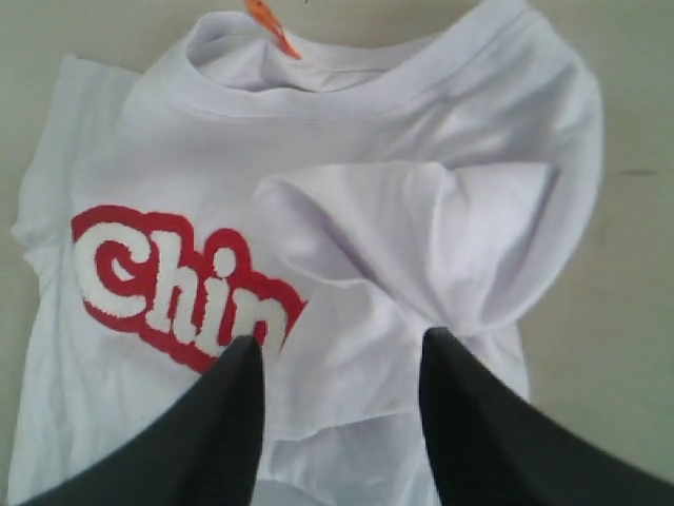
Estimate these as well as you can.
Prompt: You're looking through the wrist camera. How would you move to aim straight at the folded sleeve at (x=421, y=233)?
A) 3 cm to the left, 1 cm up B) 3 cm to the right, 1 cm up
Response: B

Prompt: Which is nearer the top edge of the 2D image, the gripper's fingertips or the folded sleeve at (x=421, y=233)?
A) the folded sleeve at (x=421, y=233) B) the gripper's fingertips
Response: A

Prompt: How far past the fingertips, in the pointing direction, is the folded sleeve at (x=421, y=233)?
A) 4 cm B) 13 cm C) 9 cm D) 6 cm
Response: D

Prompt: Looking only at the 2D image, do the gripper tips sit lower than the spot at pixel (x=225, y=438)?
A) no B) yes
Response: A

